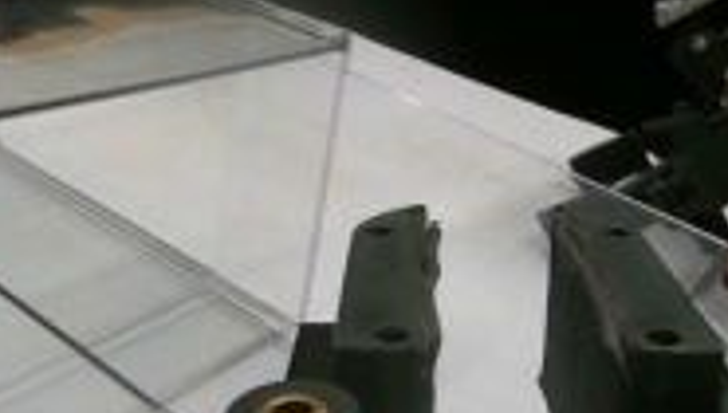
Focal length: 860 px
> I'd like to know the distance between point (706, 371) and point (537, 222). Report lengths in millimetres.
approx. 359 millimetres
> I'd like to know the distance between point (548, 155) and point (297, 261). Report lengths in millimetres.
approx. 266 millimetres
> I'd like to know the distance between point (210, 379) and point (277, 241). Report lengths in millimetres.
approx. 51 millimetres
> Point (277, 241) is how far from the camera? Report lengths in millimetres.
approx. 287 millimetres
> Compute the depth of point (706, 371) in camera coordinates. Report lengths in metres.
approx. 0.077 metres
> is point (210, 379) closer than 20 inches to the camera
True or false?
true
